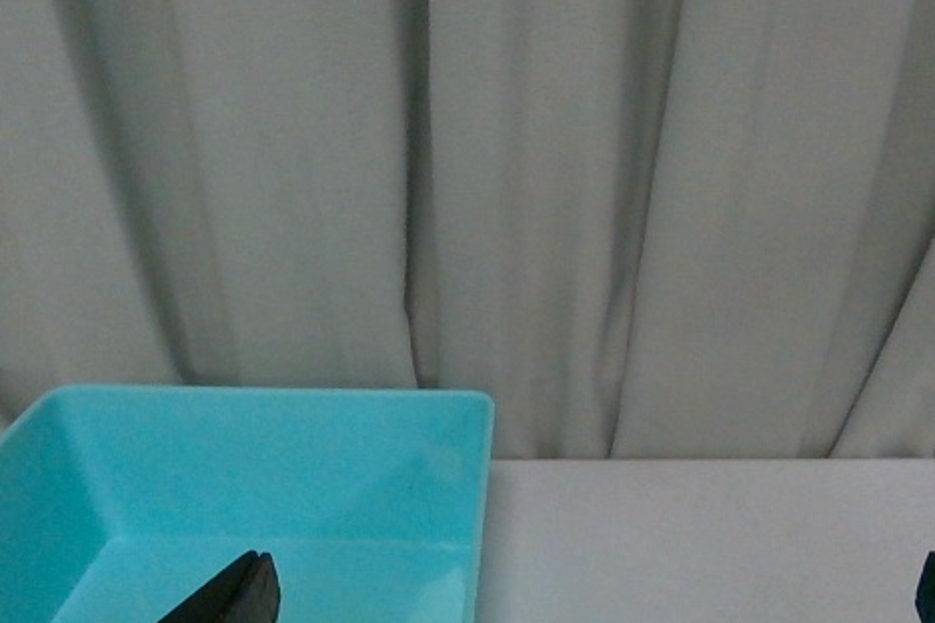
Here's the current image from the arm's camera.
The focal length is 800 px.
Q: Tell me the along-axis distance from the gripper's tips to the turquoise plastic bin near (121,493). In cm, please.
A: 29.1 centimetres or so.
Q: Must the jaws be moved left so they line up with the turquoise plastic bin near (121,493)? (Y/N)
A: Y
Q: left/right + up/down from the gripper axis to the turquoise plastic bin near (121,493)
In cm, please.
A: Move the gripper 23.6 centimetres left and 21.3 centimetres down.
